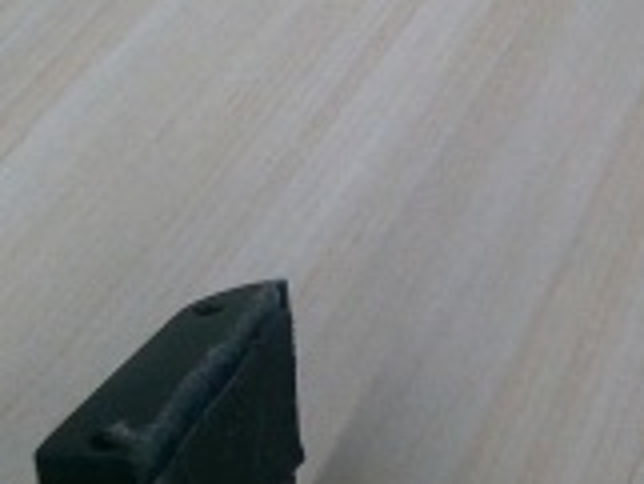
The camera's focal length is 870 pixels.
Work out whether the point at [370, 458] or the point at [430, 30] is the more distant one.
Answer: point at [430, 30]
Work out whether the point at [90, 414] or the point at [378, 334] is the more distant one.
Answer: point at [378, 334]
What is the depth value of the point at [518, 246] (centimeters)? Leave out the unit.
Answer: 13.0
